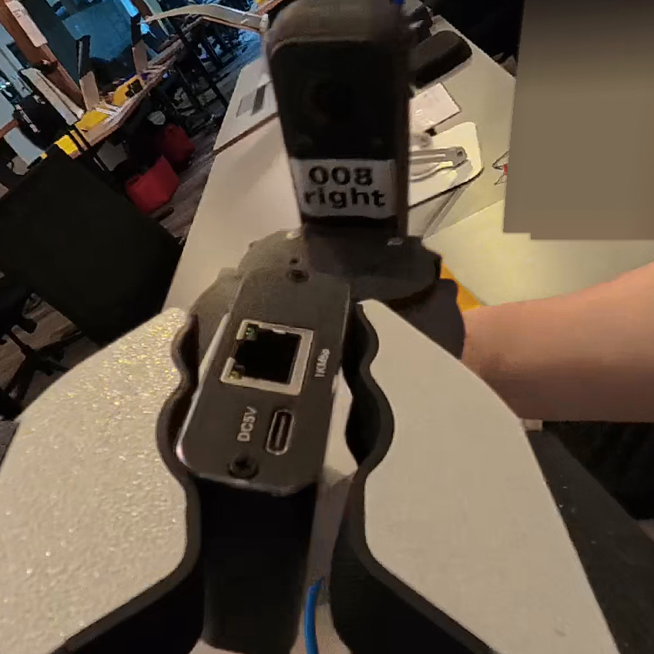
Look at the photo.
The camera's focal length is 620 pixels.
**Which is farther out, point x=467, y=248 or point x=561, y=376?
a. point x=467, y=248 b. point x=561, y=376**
a

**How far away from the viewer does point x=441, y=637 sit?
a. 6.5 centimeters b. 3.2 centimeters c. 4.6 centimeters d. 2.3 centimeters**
a

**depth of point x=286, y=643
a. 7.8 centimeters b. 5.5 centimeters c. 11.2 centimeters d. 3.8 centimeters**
c

